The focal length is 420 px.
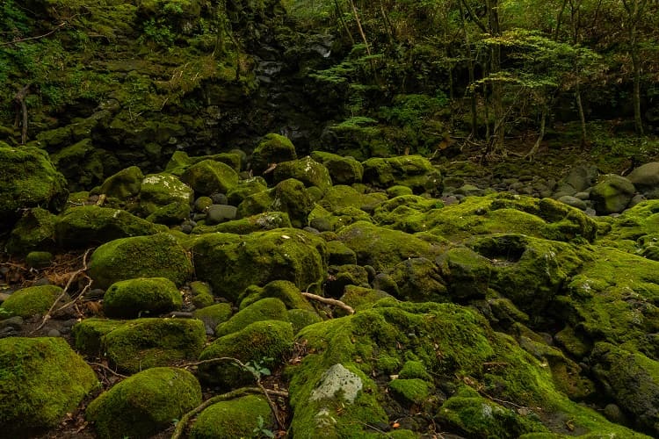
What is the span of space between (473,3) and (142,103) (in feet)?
41.9

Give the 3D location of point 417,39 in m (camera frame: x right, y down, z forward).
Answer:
(3.85, -7.87, 18.27)

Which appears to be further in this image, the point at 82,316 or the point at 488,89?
the point at 488,89

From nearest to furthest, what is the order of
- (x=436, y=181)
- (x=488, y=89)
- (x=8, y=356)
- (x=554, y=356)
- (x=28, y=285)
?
1. (x=8, y=356)
2. (x=554, y=356)
3. (x=28, y=285)
4. (x=436, y=181)
5. (x=488, y=89)

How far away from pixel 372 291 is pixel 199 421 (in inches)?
98.7

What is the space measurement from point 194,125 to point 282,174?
6897 mm

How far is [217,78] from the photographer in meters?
16.5

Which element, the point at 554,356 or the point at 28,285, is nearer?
the point at 554,356

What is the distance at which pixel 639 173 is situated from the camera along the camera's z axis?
9.77m

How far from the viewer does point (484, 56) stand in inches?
582

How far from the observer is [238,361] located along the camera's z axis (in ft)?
9.87

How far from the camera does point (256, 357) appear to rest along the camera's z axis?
3.13 m

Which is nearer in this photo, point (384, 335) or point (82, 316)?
point (384, 335)

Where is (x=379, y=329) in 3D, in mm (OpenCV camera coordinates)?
(335, 744, 2828)

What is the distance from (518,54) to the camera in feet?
40.4

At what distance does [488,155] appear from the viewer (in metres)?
13.8

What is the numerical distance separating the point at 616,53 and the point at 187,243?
1527 centimetres

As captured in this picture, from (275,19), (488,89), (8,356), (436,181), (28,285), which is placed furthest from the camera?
(275,19)

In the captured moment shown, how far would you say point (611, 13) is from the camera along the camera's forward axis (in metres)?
14.5

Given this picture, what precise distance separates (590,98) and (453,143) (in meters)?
4.51

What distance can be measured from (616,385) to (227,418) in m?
3.05

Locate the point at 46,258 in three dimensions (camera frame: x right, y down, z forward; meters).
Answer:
(-3.78, 0.52, 5.59)

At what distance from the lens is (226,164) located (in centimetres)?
1051
